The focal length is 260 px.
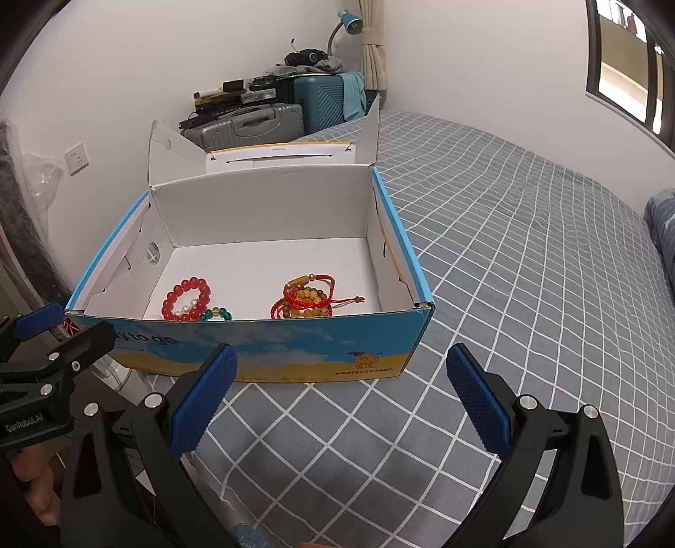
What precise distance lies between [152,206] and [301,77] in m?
0.888

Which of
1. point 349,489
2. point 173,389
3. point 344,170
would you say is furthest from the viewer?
point 344,170

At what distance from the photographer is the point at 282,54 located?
0.852m

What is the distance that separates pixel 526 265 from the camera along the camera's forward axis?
38.0cm

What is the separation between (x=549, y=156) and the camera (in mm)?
757

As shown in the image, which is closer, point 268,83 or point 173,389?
point 173,389

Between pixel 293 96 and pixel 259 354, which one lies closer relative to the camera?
pixel 259 354

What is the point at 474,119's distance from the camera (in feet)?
2.954

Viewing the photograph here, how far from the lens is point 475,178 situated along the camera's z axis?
66.1 centimetres

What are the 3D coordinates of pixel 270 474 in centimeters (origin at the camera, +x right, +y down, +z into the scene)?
(-6.3, 17.0, 16.7)

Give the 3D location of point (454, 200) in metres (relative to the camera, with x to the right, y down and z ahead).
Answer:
(0.256, -0.172, 0.544)

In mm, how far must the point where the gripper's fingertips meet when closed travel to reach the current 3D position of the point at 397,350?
85

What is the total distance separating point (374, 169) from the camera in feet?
1.011

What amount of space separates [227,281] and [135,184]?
80.9 cm

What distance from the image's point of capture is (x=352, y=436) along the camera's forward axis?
0.655ft

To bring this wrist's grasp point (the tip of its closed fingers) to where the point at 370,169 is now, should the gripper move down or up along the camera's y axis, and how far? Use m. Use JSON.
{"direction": "up", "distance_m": 0.173}

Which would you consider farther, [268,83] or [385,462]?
[268,83]

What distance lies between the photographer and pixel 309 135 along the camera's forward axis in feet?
2.853

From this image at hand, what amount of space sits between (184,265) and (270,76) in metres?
0.936

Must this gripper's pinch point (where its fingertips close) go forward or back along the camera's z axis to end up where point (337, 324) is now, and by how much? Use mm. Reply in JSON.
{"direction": "forward", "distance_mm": 32}

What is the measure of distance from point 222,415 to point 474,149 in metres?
1.036

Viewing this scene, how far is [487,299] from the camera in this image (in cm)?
31.6

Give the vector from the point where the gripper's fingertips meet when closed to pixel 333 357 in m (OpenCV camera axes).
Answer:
(-0.010, 0.029, 0.068)

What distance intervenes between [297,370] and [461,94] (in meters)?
1.239

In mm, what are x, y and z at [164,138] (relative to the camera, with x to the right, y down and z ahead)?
(-303, -229, 315)

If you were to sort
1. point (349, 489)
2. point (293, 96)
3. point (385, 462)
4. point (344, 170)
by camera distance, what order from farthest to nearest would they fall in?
point (293, 96)
point (344, 170)
point (385, 462)
point (349, 489)

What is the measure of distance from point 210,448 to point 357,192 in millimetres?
350
